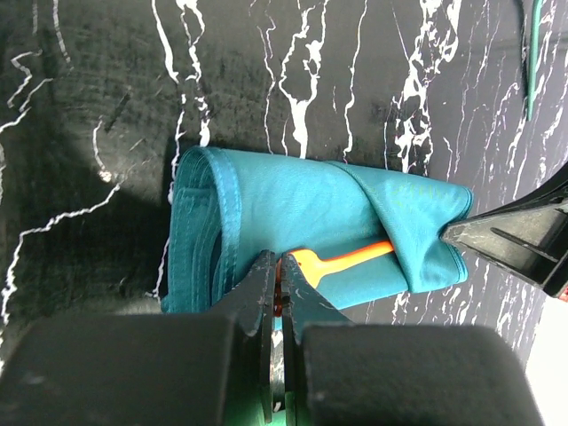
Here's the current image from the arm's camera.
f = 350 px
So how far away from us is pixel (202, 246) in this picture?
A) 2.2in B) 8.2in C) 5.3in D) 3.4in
C
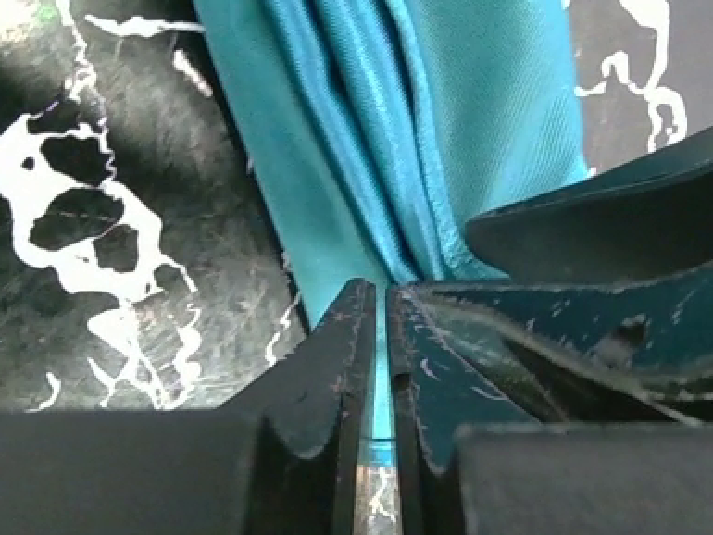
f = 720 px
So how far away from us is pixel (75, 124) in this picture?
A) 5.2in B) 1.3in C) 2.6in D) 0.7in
A
